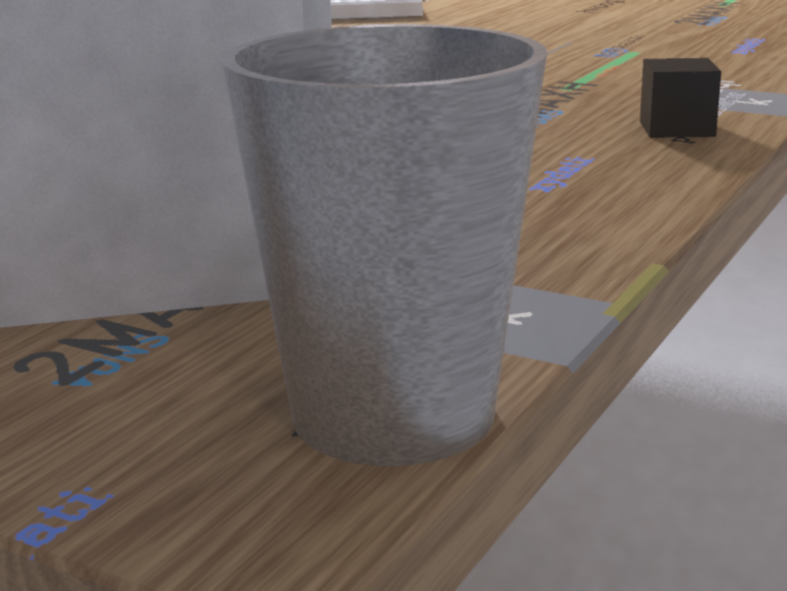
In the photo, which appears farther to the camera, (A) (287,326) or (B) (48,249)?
(B) (48,249)

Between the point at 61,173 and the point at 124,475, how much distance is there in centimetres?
11.5

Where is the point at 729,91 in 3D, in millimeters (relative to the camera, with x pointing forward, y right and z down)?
(662, 186, -113)

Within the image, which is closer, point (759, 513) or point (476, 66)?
point (476, 66)

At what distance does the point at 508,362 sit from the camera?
34.7 cm

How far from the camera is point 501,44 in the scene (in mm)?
301

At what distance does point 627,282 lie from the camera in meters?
0.40

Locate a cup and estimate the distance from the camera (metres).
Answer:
(389, 224), 0.262 metres

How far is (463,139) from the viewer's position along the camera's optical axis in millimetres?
257

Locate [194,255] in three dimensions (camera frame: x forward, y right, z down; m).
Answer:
(0.384, -0.064, -0.013)

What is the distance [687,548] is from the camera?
1.74 metres

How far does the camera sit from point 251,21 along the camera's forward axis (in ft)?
1.19

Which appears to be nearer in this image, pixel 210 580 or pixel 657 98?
pixel 210 580

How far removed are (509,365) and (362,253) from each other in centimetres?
9.3

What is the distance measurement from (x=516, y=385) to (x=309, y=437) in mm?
64

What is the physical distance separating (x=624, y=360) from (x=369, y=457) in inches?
4.90

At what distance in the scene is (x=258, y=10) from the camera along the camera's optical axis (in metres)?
0.36

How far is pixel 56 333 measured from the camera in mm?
374
